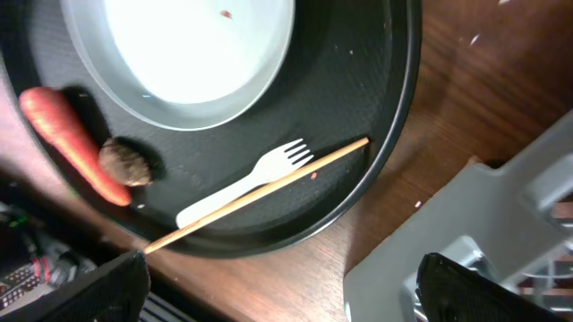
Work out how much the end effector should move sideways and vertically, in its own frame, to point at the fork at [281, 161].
Left: 0.3 cm, then down: 3.5 cm.
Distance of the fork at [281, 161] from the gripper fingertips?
Around 16.2 cm.
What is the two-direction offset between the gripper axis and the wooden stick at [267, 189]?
Left: 1.5 cm, then down: 5.6 cm.
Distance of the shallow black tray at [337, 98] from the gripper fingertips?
Around 16.2 cm.
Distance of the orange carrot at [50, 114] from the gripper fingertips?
Around 28.5 cm.
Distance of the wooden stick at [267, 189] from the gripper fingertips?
Around 15.9 cm.
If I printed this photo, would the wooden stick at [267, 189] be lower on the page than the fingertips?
No.
